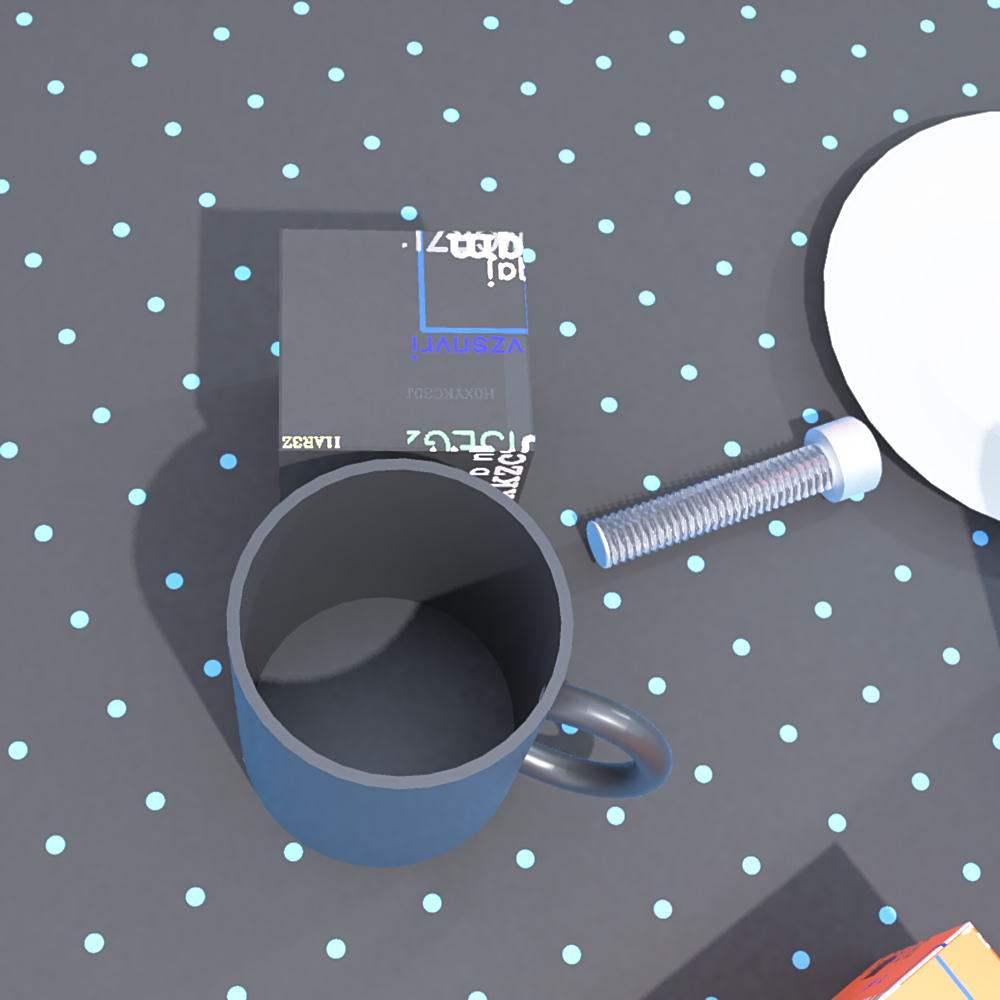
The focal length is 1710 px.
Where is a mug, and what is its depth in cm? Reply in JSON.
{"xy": [410, 664], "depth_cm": 51.5}
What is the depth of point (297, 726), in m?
0.504
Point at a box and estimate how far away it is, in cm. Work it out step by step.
Position in the image: (403, 353)
Edge pixels: (279, 366), (529, 366)
Size in the image = 529 - 279 = 250 px
Physical size ≈ 6.7 cm
Distance from the camera = focal length × physical size / size in the image = 1710 × 6.7 / 250 = 45.8 cm
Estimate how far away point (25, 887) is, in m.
0.483
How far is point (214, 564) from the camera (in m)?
0.525
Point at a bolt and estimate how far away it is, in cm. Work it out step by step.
Position in the image: (744, 493)
Edge pixels: (590, 546), (877, 447)
Size in the image = √((877 - 590)² + (546 - 447)²) = 304 px
Physical size ≈ 9.6 cm
Distance from the camera = focal length × physical size / size in the image = 1710 × 9.6 / 304 = 54.0 cm
